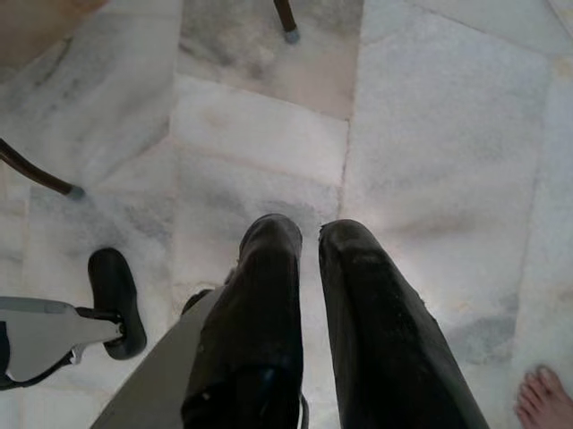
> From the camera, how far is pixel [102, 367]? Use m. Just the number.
0.649
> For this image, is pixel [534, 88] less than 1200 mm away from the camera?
yes
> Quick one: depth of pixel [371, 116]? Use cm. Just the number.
62.4
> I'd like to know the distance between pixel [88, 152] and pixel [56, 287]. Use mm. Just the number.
251
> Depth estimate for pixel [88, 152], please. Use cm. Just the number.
63.9
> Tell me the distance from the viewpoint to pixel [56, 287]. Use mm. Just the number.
648
